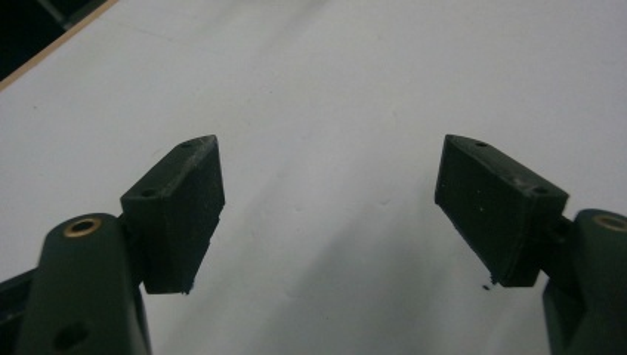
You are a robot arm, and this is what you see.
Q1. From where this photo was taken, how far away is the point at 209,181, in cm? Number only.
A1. 9.9

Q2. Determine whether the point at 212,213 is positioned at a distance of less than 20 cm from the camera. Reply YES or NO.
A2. YES

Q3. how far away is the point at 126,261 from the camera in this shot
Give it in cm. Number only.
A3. 6.3

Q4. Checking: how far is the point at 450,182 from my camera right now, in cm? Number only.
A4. 10.0

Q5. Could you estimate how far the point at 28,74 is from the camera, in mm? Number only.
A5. 317

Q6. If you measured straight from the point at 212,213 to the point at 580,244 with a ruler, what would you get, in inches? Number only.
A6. 3.7

